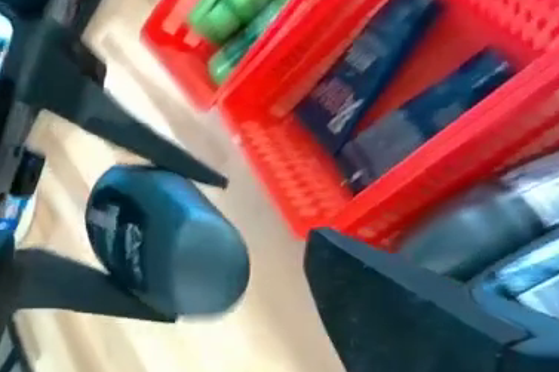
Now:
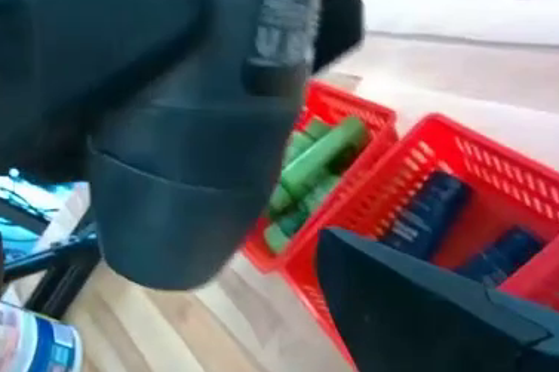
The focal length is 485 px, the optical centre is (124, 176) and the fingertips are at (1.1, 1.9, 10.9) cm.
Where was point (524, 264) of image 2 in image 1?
[484, 98]
